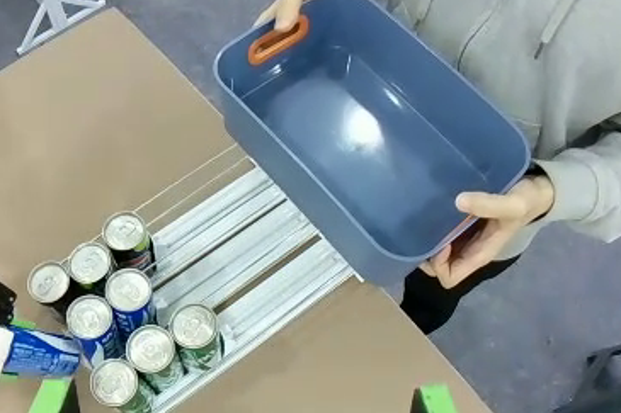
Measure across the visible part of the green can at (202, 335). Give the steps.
Actual size ~ 4.9 cm
Endpoints: (175, 345), (218, 330)
Size in the image = sqrt((218 - 175)**2 + (345 - 330)**2) = 46 px
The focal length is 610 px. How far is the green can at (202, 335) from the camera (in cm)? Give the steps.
Depth = focal length * actual size / size in the image = 610 * 4.9 / 46 = 65.0 cm
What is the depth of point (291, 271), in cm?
81.5
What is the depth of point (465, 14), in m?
0.581
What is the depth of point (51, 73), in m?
0.988
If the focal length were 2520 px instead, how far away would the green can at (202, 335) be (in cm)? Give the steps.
Depth = focal length * actual size / size in the image = 2520 * 4.9 / 46 = 268.4 cm
